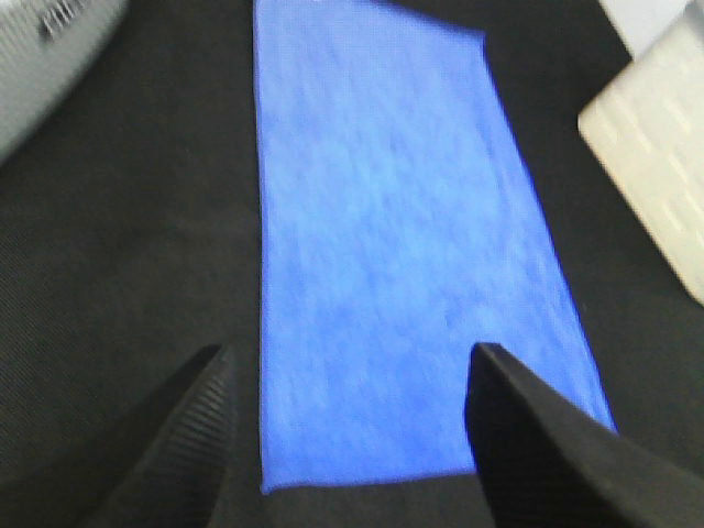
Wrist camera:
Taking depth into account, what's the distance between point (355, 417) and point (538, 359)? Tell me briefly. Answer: 20.2 cm or so.
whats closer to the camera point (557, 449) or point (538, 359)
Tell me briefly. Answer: Pretty sure it's point (557, 449).
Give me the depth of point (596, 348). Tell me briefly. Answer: It's 54.6 cm away.
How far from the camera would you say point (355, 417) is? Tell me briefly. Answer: Estimated at 39.3 cm.
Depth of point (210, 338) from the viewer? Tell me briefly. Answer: The depth is 37.6 cm.
